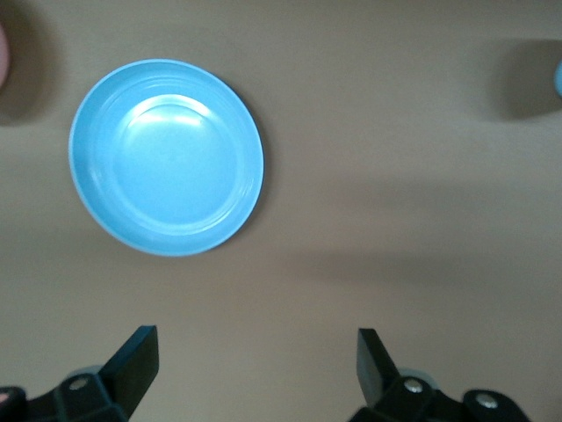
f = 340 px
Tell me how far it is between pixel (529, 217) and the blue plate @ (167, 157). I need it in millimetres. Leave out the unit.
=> 404
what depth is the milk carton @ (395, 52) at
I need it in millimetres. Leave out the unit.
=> no milk carton in this image
